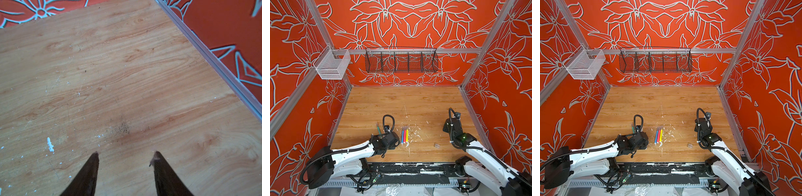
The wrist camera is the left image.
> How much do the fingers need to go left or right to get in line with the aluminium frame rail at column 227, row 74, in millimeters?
Right 277 mm
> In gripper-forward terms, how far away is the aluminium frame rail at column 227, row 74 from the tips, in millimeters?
223 mm
